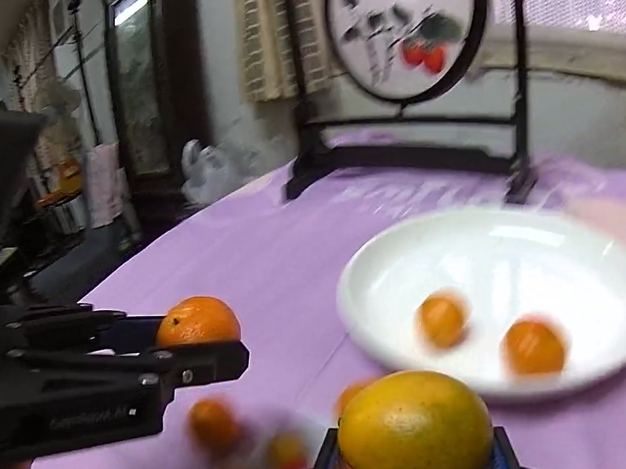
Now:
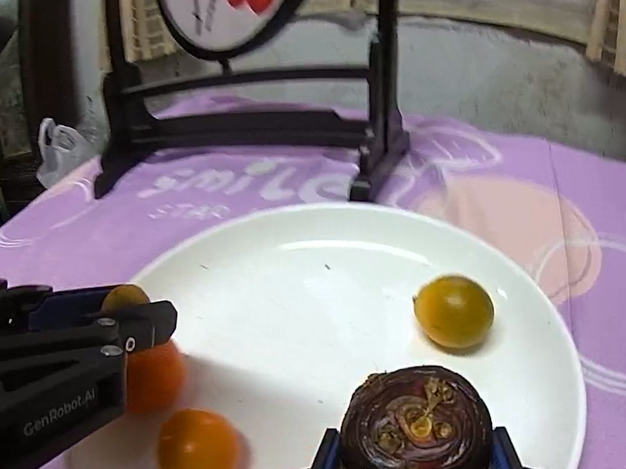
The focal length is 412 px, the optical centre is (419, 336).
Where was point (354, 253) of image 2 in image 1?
[514, 238]
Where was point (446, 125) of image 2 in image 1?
[564, 162]
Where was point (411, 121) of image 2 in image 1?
[539, 159]
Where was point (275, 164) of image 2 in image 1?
[443, 184]
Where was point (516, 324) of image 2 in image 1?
[618, 274]
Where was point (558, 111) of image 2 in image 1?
out of view
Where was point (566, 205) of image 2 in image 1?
out of view
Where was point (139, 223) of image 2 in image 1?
[344, 215]
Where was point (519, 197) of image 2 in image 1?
[618, 210]
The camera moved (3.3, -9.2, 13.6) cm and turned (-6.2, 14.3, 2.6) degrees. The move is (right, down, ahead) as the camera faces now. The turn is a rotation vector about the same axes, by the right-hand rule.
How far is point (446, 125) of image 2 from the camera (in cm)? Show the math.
In image 1: (564, 162)
Lens distortion: too large to triangulate
Depth by eye ≈ 44.8 cm
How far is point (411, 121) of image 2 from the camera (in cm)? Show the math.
In image 1: (539, 159)
Lens distortion: too large to triangulate
Depth by eye ≈ 45.5 cm
